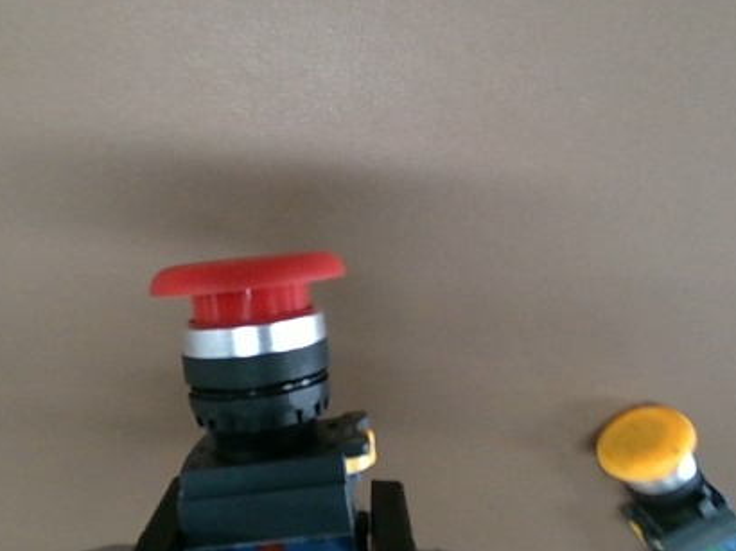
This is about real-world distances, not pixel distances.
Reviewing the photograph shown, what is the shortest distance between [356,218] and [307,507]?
0.513ft

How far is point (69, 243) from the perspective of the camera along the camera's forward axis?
0.266 m

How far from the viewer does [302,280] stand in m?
0.142

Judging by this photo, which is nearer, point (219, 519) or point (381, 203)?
point (219, 519)

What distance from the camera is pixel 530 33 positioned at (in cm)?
26.5

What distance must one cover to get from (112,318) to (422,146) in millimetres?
141

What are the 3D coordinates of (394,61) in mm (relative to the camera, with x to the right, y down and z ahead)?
(10, -81, 263)

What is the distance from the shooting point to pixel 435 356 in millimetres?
291

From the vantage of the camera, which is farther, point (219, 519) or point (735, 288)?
point (735, 288)

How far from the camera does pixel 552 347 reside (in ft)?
0.966

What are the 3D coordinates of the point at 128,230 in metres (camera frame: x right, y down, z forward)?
(-0.094, -0.018, 0.267)

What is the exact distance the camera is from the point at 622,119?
0.276 meters

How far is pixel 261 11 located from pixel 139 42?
4.7 cm

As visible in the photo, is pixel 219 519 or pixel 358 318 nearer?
pixel 219 519

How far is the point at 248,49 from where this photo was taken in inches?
10.12

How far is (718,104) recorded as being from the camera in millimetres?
278

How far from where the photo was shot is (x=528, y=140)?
27.4cm

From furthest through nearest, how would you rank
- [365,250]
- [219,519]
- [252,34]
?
1. [365,250]
2. [252,34]
3. [219,519]

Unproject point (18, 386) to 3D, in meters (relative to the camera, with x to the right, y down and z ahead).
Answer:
(-0.143, 0.045, 0.277)

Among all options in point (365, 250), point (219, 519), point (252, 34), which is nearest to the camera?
point (219, 519)

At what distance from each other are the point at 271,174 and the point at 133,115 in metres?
0.057

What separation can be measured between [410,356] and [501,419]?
4.9 centimetres

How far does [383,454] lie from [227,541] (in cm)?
17.0
